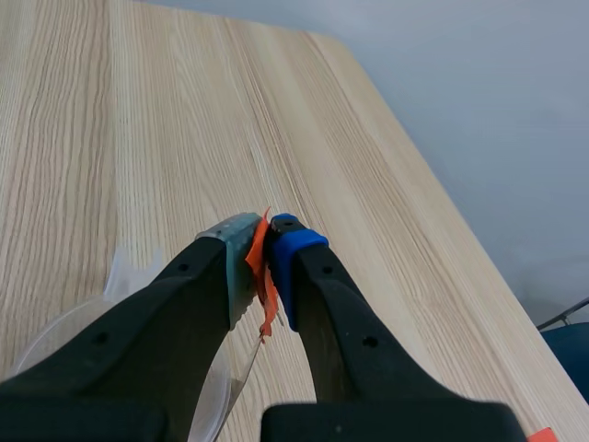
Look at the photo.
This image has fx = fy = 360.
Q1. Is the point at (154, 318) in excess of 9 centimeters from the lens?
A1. No

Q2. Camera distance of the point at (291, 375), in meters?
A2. 0.273 meters

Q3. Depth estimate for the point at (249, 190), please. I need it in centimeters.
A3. 37.6 centimeters

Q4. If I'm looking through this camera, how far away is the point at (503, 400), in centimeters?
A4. 31.5 centimeters

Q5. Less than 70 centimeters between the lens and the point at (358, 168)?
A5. Yes

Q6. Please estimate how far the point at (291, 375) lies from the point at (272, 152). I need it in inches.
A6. 9.8 inches

